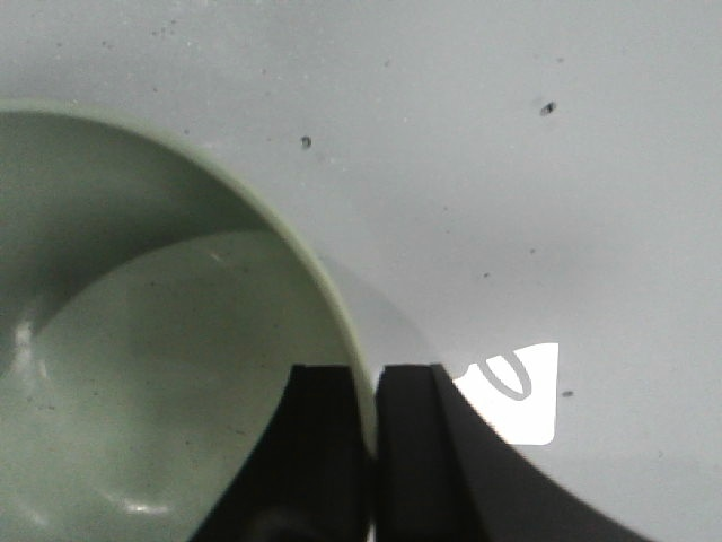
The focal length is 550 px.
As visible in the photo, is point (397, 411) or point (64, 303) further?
point (64, 303)

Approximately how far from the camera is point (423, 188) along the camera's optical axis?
161 mm

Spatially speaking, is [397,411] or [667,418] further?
[667,418]

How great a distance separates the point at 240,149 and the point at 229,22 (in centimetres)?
3.5

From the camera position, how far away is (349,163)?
0.161m

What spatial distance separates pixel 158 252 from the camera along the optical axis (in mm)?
155

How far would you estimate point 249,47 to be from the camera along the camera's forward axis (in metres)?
0.158

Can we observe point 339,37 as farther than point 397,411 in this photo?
Yes

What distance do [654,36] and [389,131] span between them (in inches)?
3.01

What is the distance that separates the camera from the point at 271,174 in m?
0.162

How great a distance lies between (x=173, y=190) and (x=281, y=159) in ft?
0.107

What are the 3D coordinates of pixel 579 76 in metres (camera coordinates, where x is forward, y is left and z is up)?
(0.156, -0.062, 0.050)

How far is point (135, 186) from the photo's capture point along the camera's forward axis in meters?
0.142

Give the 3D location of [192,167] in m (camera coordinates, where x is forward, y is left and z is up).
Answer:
(0.150, 0.044, 0.024)

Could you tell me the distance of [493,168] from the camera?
15.9cm

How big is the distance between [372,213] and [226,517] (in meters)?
0.104

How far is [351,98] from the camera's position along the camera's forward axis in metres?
0.159

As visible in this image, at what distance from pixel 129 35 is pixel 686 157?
0.528 feet

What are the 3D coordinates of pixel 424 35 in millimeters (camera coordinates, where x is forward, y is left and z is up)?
(156, -19, 62)

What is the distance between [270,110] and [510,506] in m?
0.124

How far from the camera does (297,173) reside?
0.162 meters
